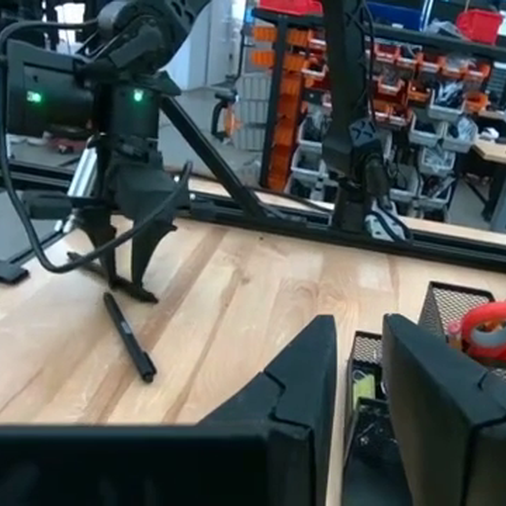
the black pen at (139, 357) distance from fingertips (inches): 12
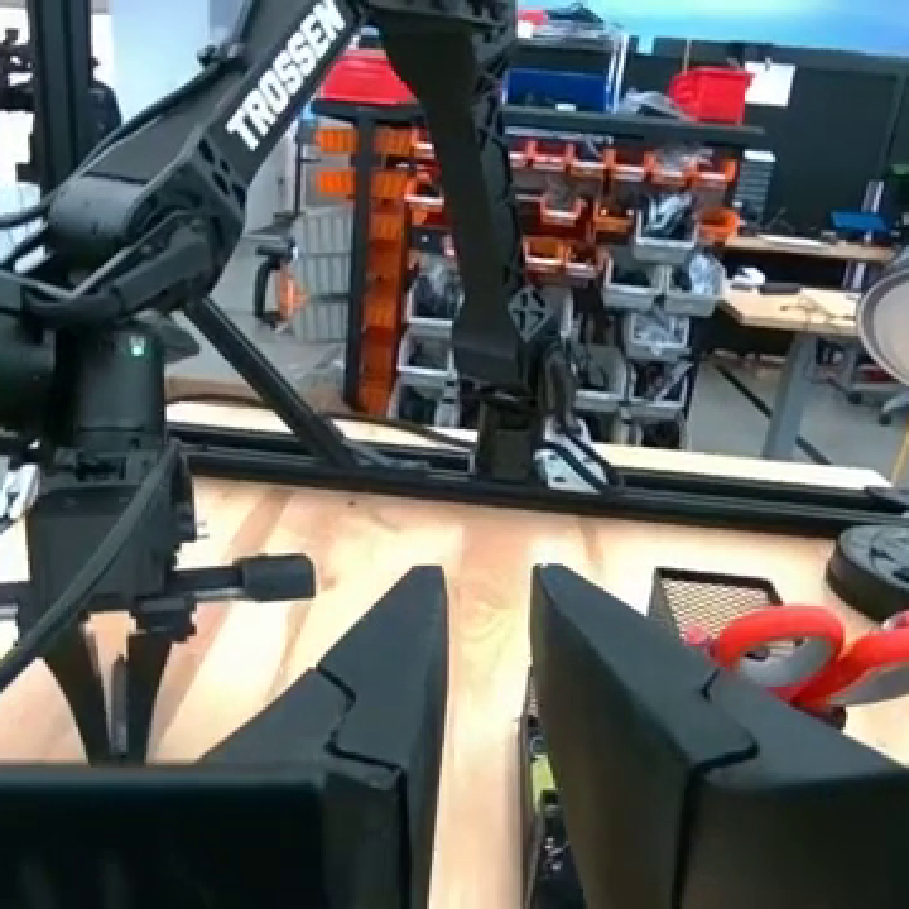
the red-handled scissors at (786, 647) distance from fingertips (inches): 8
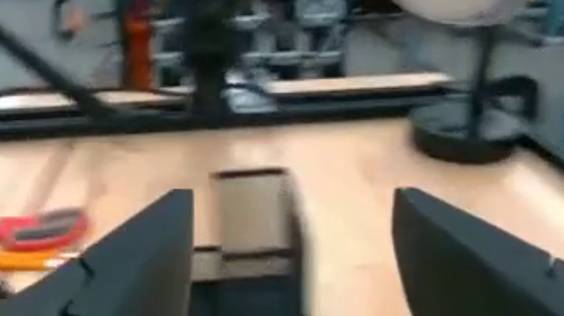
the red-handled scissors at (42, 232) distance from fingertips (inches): 17
